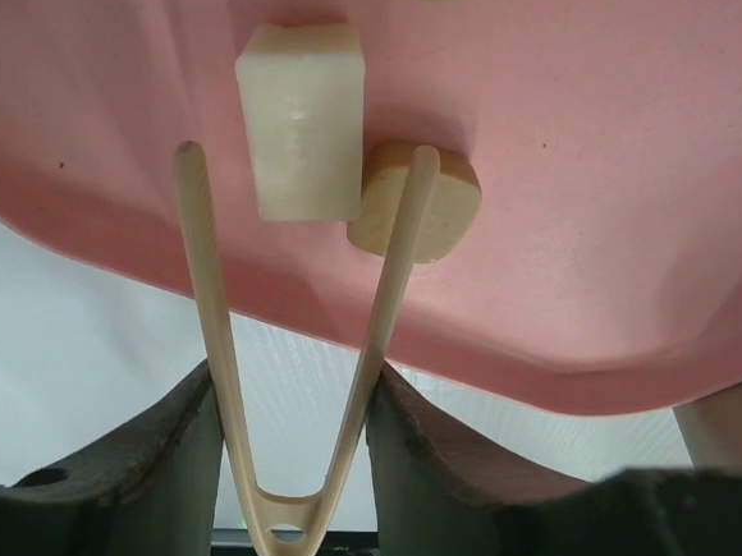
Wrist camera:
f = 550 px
Would you mind estimating how wide the white block at (299, 65) is? Answer: Around 0.021m.
Can you tell me which is farther away, the white block at (299, 65) or the pink tray at (635, 285)? Answer: The pink tray.
Need the white block at (299, 65)'s length. Answer: Around 0.036m.
Checking: how far is the white block at (299, 65) from the pink tray at (635, 285)? Answer: Around 0.114m.
